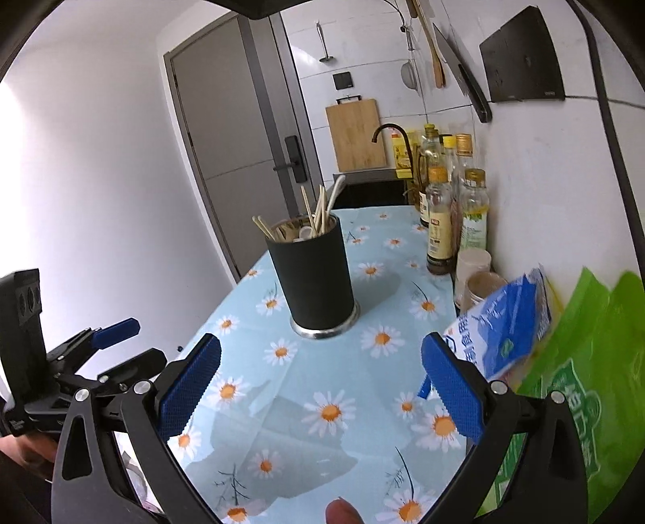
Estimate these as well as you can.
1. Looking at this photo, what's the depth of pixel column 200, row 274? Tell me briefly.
67.2 in.
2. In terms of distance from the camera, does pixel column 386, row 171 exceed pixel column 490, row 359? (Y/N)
Y.
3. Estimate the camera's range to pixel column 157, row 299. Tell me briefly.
That's 52.2 in.
